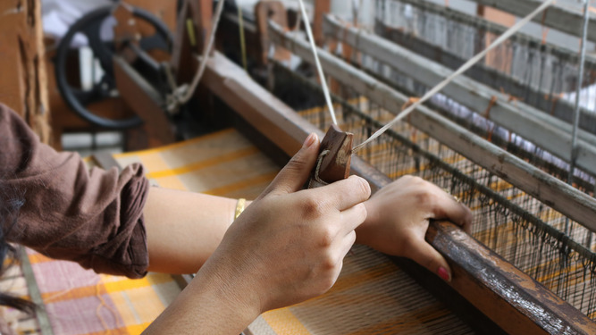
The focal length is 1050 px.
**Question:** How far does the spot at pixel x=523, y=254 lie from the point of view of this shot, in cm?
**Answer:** That's 103.9 cm.

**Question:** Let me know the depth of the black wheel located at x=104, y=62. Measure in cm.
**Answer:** Estimated at 225.6 cm.

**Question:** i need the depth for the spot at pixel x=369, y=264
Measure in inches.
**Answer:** Close to 43.3 in.

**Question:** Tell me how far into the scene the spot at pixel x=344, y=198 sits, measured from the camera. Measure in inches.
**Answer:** I'd estimate 33.3 in.

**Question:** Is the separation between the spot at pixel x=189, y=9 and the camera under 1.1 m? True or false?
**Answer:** False.

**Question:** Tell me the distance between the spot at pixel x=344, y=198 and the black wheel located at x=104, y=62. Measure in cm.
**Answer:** Roughly 153.1 cm in a straight line.

